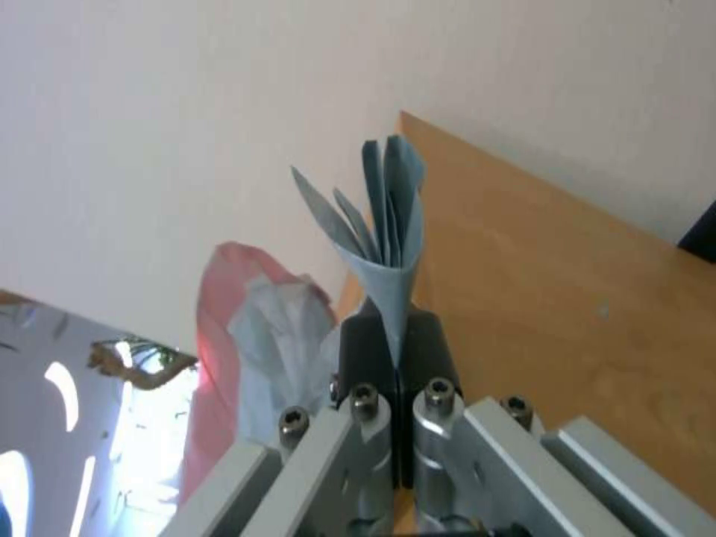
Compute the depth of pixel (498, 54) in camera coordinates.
38.2 centimeters

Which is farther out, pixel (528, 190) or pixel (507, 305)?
pixel (528, 190)

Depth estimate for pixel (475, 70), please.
39.0 centimeters

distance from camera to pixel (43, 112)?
42.2 centimeters

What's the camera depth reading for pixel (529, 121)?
41.5 centimeters

